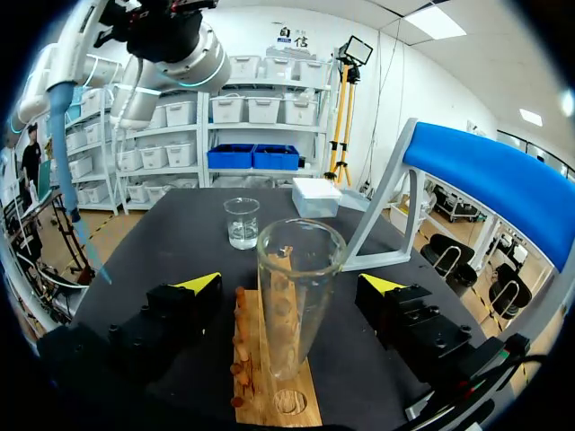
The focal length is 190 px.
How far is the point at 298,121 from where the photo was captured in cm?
154.6

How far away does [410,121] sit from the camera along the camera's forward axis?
0.22 metres

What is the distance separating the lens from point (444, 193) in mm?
2296

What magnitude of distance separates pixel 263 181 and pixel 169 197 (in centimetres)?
159.8

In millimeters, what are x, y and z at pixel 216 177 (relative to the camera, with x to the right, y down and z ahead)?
(-845, -365, 1989)

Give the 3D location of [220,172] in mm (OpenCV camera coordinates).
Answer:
(-802, -419, 2016)

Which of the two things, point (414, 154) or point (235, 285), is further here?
point (235, 285)

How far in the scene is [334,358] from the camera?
0.17 meters

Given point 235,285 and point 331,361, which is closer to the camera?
point 331,361

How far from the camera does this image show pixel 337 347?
7.29 inches

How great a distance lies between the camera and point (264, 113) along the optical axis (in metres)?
1.45

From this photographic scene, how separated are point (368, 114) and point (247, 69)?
1619 mm

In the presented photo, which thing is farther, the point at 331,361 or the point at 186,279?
the point at 186,279

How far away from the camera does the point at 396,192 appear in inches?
103.60

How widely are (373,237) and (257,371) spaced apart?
38.1cm

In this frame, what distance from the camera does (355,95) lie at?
1.98 m

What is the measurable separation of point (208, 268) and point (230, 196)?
1.034 feet

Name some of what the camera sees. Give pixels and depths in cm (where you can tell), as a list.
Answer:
- rack (270, 378)
- white box (316, 197): 45.8 cm
- beaker (241, 222)
- test tube (296, 297)
